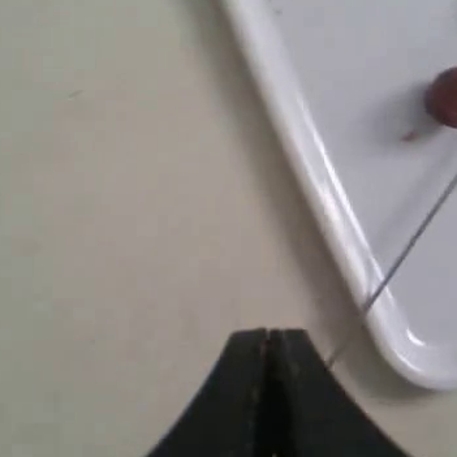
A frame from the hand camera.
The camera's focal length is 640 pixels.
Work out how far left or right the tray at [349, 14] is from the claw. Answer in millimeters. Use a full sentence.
Measured sideways from the fingers, the position of the tray at [349, 14] is 41 mm right.

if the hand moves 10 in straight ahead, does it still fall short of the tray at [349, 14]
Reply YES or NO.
NO.

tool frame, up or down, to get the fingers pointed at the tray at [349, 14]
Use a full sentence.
For pointing at the tray at [349, 14], the required vertical shift in the gripper frame is up.

